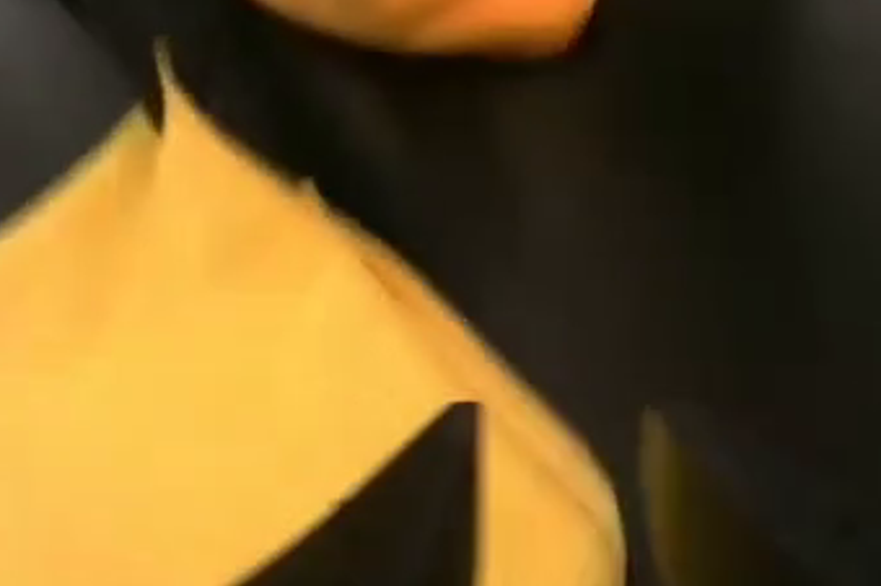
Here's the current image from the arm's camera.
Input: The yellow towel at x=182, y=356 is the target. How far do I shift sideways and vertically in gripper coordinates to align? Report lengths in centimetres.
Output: 10.0 cm left, then 4.3 cm down
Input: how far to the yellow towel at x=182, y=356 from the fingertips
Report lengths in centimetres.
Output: 16.5 cm
